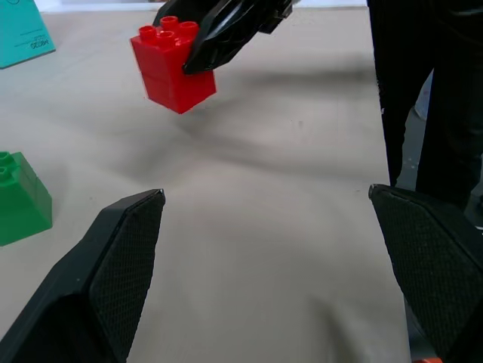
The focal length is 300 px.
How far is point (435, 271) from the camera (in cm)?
6.8
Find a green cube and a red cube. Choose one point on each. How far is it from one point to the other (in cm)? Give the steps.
Green cube: at (26, 200), depth ≈ 15.7 cm
Red cube: at (161, 48), depth ≈ 15.0 cm
Offset across the image ≈ 10.8 cm
Depth offset = 15.7 - 15.0 = 0.7 cm
Straight-line distance = √(offset across the image² + depth offset²) = √(10.8² + 0.7²) = 10.8 cm
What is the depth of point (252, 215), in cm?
17.2
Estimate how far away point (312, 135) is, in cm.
23.3
